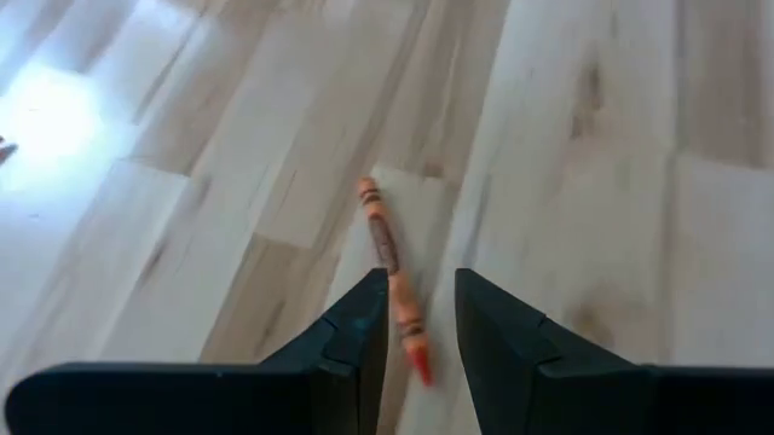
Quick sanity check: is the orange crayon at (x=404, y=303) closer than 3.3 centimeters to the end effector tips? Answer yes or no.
no
